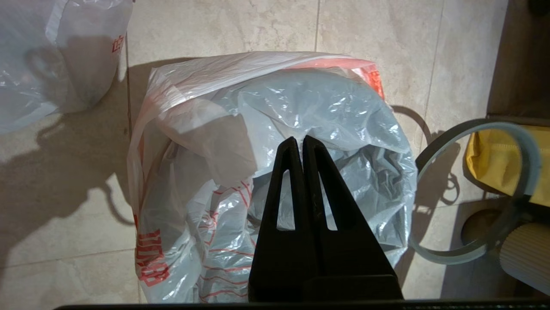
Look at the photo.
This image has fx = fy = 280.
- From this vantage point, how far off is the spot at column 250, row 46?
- Around 45.6 cm.
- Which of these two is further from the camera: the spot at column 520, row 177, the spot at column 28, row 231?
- The more distant is the spot at column 520, row 177.
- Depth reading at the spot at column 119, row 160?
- 42.3 cm or so.
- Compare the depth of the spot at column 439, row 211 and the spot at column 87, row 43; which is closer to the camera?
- I'd say the spot at column 87, row 43.
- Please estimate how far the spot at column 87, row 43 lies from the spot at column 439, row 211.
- Best guess: 79.9 cm.
